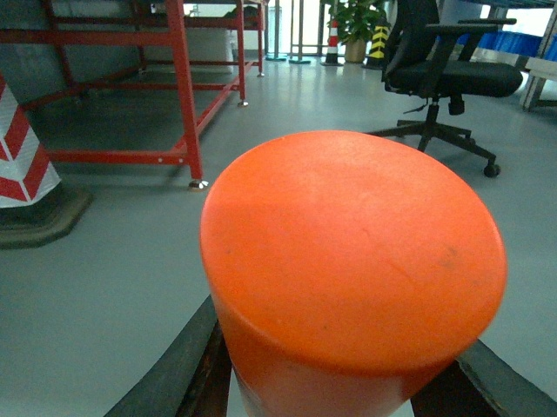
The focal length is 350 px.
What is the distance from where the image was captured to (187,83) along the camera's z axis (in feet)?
3.86

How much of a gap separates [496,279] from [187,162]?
4.469 ft

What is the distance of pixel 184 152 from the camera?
1365 millimetres

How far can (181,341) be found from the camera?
0.239ft

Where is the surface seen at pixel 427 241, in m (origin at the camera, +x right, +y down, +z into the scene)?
(0.025, 0.005, 0.062)

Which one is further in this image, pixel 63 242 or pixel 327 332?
pixel 63 242

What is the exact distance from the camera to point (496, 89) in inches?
51.80

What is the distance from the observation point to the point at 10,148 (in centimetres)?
97.2

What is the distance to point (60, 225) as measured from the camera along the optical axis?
3.598 feet

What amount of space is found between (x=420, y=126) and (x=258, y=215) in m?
1.80

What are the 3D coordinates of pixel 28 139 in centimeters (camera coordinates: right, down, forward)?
(-78.2, -23.3, 104.8)

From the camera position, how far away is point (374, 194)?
0.06 m

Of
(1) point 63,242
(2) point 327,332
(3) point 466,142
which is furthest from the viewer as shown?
(3) point 466,142

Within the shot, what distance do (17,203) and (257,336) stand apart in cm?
124.9

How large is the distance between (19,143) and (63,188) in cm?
26.3

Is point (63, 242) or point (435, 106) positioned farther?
point (435, 106)

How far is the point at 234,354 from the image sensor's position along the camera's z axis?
6.7 cm

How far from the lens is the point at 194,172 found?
136.3 centimetres

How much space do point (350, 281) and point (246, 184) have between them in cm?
2.6

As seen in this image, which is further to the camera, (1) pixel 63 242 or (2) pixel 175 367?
(1) pixel 63 242

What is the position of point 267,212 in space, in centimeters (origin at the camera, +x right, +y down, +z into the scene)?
(-0.3, -0.1, 6.3)

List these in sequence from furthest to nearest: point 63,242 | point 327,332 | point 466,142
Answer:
point 466,142, point 63,242, point 327,332

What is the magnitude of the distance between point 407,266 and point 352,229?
12 millimetres
